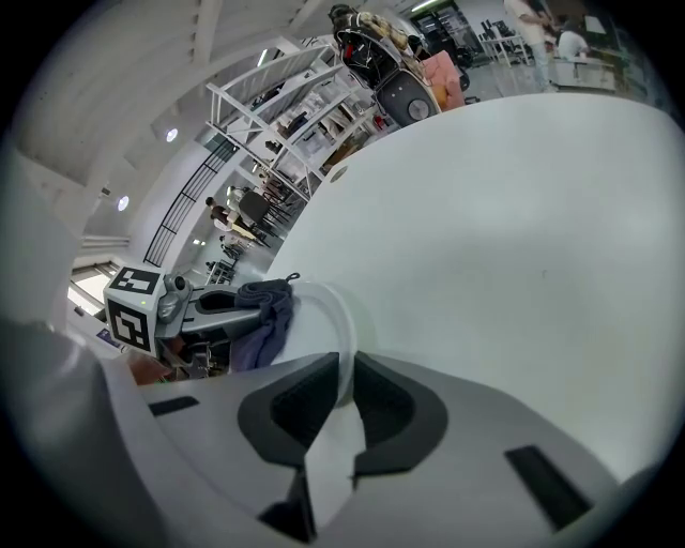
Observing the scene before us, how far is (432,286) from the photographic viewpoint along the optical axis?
116 mm

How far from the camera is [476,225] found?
0.108m

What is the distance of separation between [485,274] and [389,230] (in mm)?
107

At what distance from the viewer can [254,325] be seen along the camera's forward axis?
0.585 ft

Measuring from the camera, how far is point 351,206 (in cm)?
25.3

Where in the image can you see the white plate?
(339, 322)

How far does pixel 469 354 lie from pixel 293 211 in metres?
3.222

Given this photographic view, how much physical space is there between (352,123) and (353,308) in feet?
7.881

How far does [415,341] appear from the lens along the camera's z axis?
106mm

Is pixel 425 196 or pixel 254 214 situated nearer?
pixel 425 196

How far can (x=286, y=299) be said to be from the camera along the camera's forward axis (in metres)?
0.202

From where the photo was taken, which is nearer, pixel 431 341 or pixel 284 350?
pixel 431 341

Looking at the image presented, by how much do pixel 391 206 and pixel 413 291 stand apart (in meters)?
0.118

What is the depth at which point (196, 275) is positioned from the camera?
5022 millimetres

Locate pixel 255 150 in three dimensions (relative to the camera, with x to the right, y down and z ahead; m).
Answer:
(-1.058, -1.463, 1.483)

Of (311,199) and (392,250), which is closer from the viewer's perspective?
(392,250)

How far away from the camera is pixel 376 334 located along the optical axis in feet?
0.427

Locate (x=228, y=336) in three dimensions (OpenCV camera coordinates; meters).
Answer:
(-0.140, 0.075, 0.162)
